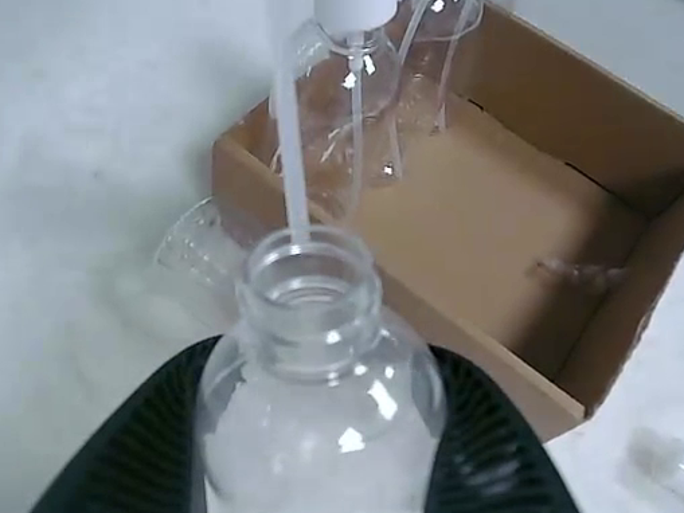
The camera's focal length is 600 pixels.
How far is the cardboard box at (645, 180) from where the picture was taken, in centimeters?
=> about 28.8cm
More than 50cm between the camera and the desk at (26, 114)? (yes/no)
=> no
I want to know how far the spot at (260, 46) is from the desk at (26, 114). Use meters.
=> about 0.120m
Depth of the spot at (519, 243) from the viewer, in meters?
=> about 0.281m
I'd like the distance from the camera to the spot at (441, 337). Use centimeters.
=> about 20.8cm
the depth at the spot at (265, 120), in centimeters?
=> about 22.6cm
